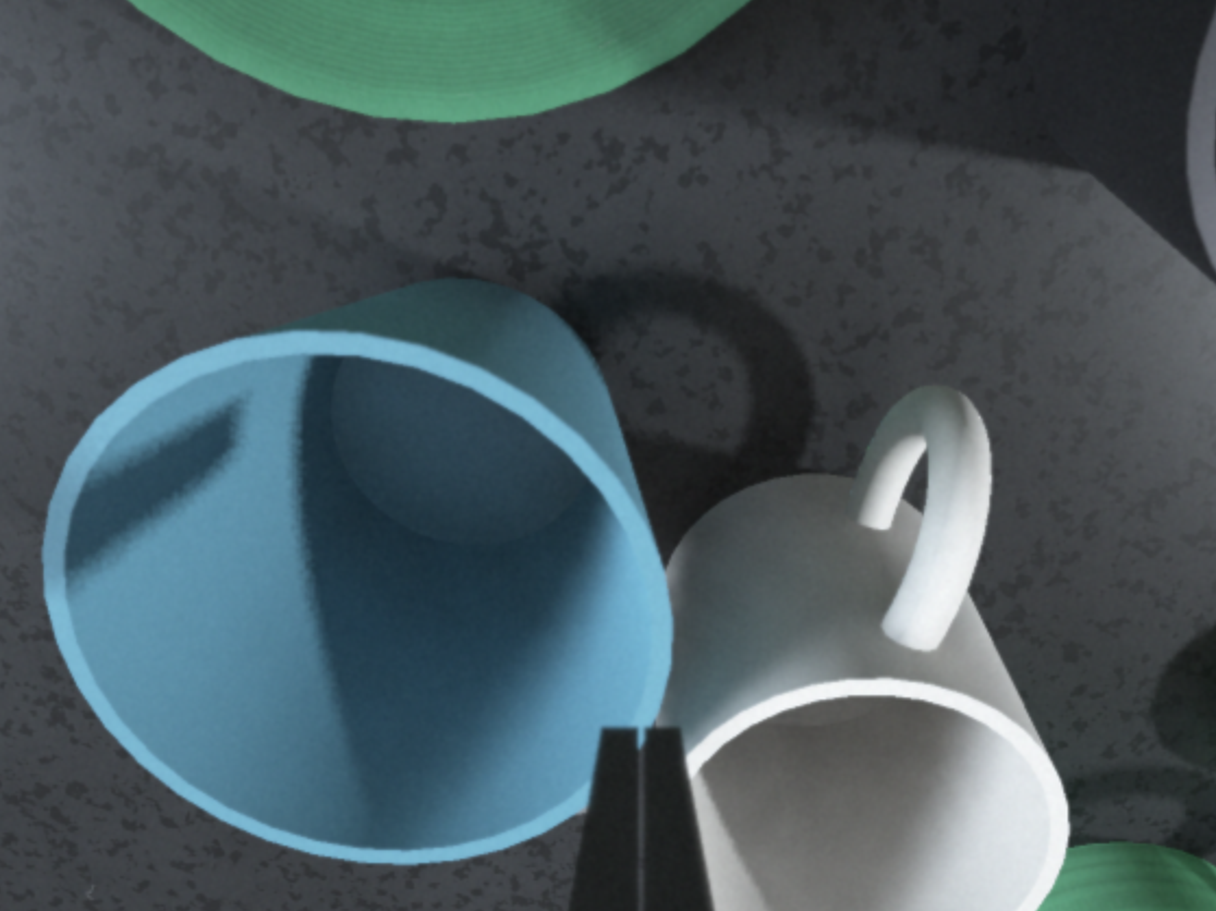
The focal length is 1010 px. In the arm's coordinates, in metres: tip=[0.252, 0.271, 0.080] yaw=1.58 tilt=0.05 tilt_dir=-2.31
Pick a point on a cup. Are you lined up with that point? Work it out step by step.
Cup: pixel (367, 576)
Where the gripper would land: (647, 628)
Error right in the picture ~ -0.061 m
Error up in the picture ~ -0.024 m (measured parallel to the ground, though from here the point appears above the landing spot)
Picture right, in the arm's axes = (cos(yaw), sin(yaw)) = (cos(1.58), sin(1.58)) = (-0.009, 1.000)
Picture up, in the arm's axes = (-sin(yaw), cos(yaw)) = (-1.000, -0.009)
Move = error right * picture right + error up * picture up = -0.061 * (-0.009, 1.000) + (-0.024) * (-1.000, -0.009) = (0.025, -0.061) m
Target = tip + move = (0.252, 0.271) + (0.025, -0.061) = (0.277, 0.210) m
Length of the move = sqrt(0.025**2 + (-0.061)**2) = 0.066 m
Lined up (within 0.02 m)? 0.066 >= 0.02, so no
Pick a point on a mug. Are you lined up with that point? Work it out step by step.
Mug: pixel (859, 785)
Where the gripper would land: (647, 628)
Error right in the picture ~ 0.047 m
Error up in the picture ~ -0.076 m
Picture right, in the arm's axes = (cos(yaw), sin(yaw)) = (cos(1.58), sin(1.58)) = (-0.009, 1.000)
Picture up, in the arm's axes = (-sin(yaw), cos(yaw)) = (-1.000, -0.009)
Move = error right * picture right + error up * picture up = 0.047 * (-0.009, 1.000) + (-0.076) * (-1.000, -0.009) = (0.076, 0.048) m
Target = tip + move = (0.252, 0.271) + (0.076, 0.048) = (0.328, 0.319) m
Length of the move = sqrt(0.076**2 + 0.048**2) = 0.090 m
Lined up (within 0.02 m)? 0.090 >= 0.02, so no
